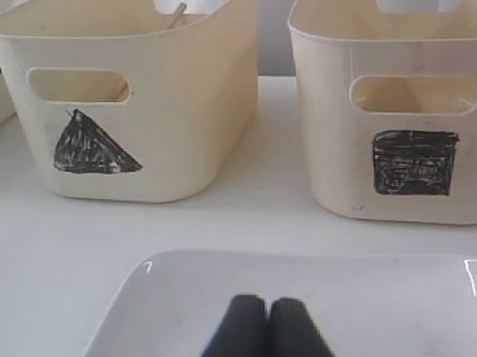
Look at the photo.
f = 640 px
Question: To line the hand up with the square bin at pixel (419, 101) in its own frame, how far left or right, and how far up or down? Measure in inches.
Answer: The gripper should go 4.4in to the right and 1.6in down.

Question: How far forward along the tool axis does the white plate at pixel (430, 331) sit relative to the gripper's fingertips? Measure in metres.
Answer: About 0.204m.

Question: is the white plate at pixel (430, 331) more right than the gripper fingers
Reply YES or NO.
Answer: YES.

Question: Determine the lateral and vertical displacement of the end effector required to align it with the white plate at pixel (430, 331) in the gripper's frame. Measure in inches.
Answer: Go 3.7in to the right and 5.5in down.

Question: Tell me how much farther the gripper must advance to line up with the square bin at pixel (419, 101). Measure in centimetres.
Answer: 34.2cm along the approach axis.

